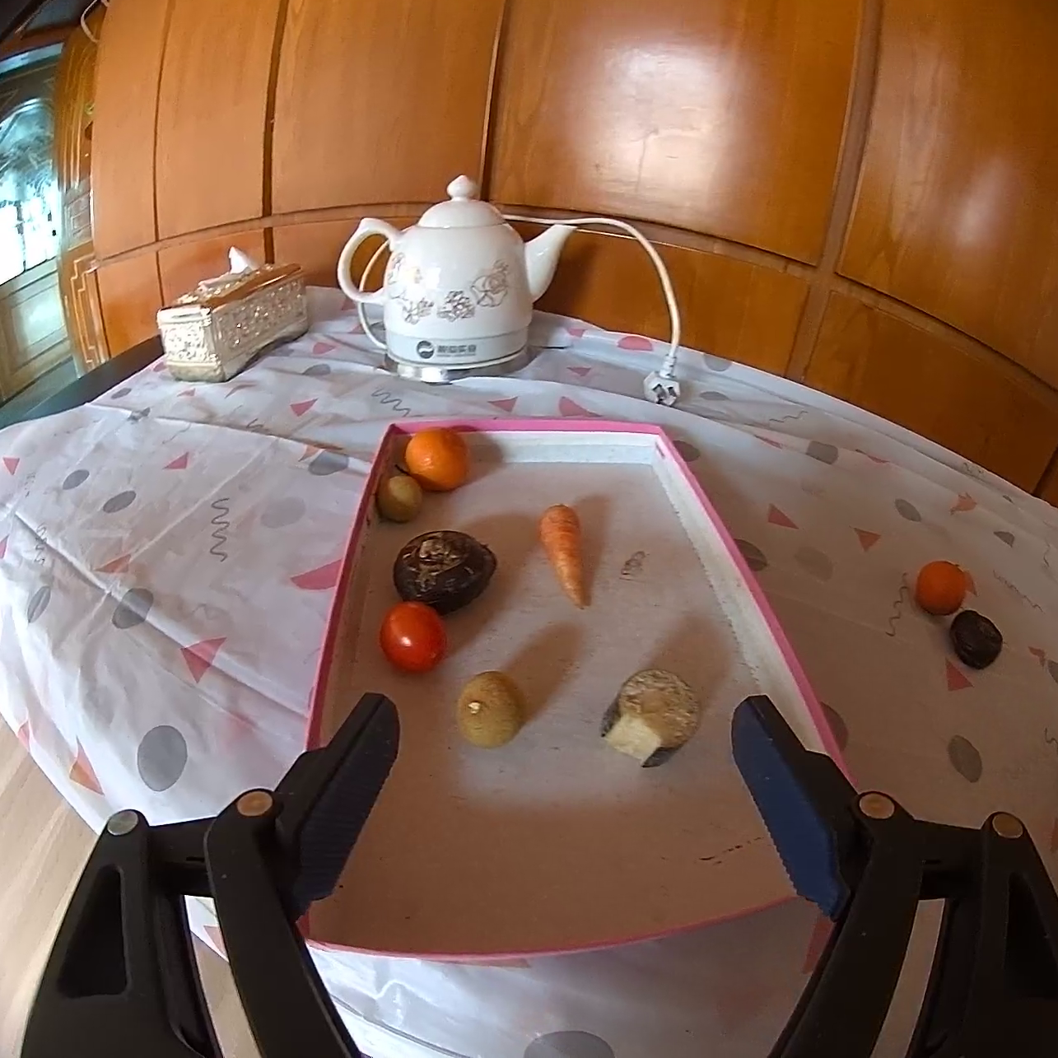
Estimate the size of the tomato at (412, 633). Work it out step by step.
Physical size: about 2.8 cm
Edges: (412, 602), (412, 672)
Apparent size = 672 - 602 = 70 px
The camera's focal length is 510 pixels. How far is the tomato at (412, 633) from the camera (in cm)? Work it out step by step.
Depth = focal length * physical size / apparent size = 510 * 2.8 / 70 = 20.4 cm
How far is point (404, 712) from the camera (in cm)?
19.0
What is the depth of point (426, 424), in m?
0.318
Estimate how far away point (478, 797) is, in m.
0.168
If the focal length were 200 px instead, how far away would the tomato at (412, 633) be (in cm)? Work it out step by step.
Depth = focal length * physical size / apparent size = 200 * 2.8 / 70 = 8.0 cm
